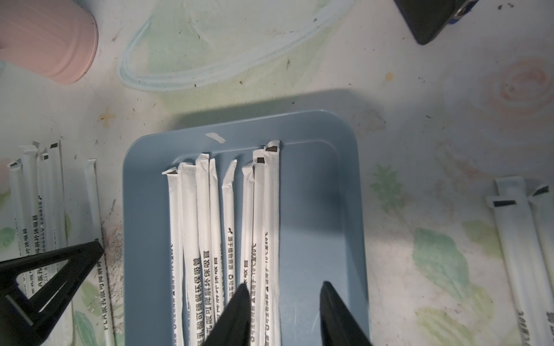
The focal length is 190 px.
Pixel (56,301) lies at roughly 151 mm from the camera.
A straight line from pixel (233,242) to pixel (162,111) would be 151 mm long.
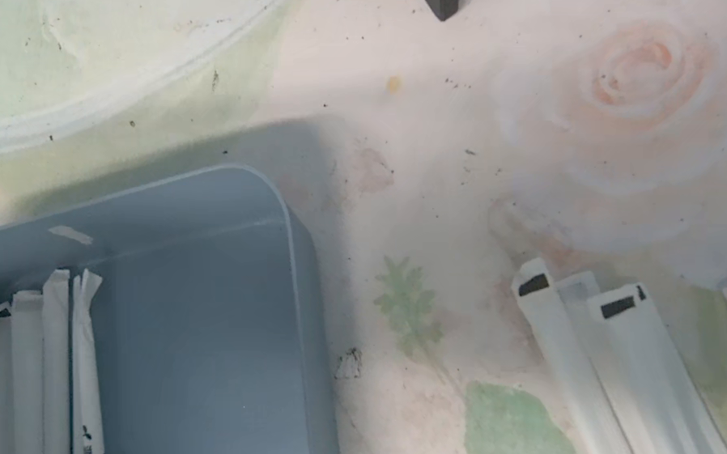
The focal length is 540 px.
Pixel (84,196) lies at roughly 263 mm from the camera.
A straight line from pixel (205,192) to pixel (84,196) would be 94 mm long.
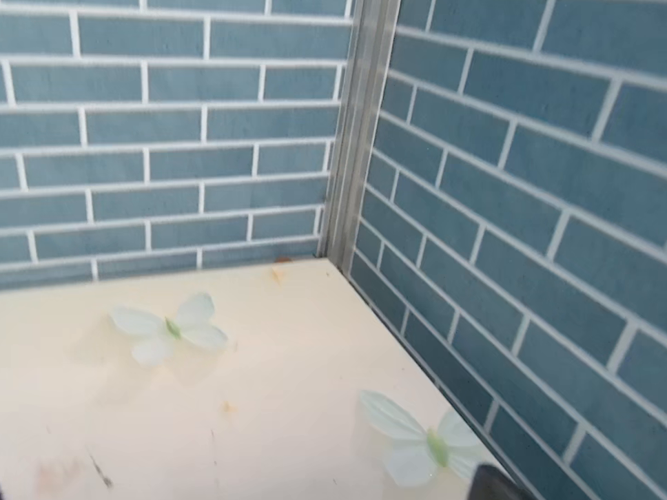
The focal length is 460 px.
Pixel (475,10) lies at roughly 401 mm from the camera.
A straight line from pixel (152,398) to pixel (274,127) would be 287 mm long.
